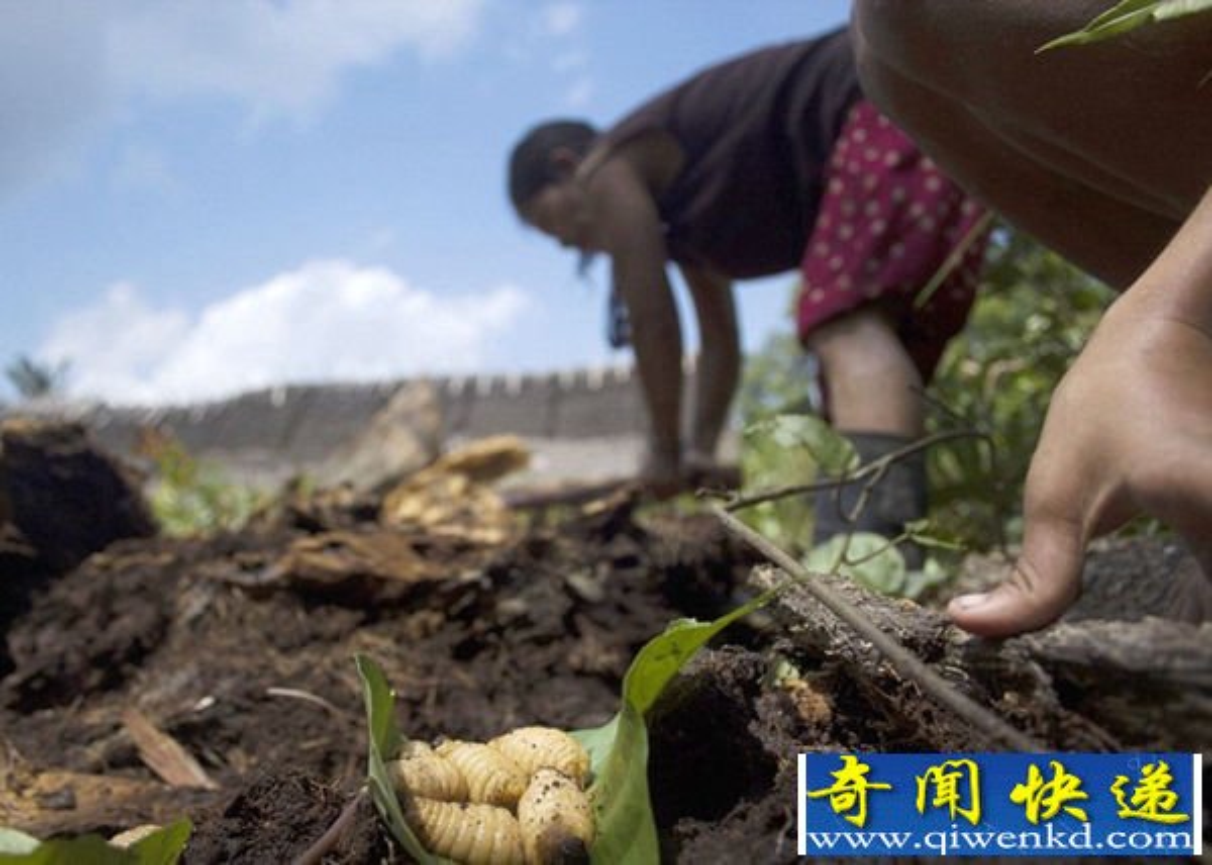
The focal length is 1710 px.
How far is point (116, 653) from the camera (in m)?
2.49
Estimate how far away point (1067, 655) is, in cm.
156.4
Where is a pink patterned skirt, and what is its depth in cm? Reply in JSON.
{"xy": [889, 239], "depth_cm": 288.3}
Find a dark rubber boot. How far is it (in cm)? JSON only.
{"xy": [881, 500], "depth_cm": 261.7}
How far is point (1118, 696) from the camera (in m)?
1.54
